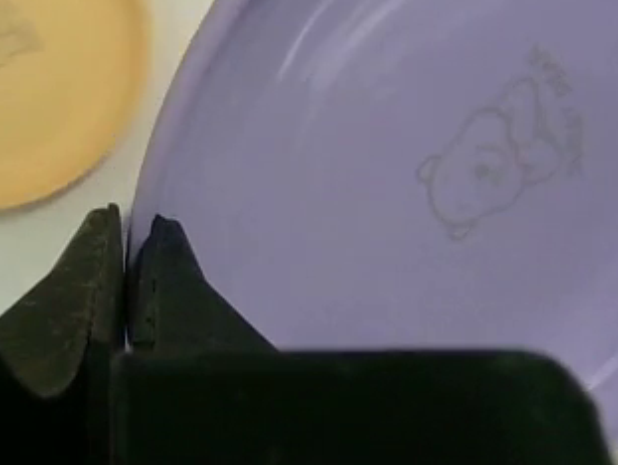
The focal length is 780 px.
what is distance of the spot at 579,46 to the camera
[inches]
7.5
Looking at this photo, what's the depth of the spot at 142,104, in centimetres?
45.5
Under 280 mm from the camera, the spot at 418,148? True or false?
true
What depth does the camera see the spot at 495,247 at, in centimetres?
20.9
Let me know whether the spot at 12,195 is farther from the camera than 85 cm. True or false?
false
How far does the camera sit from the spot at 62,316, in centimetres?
9.1
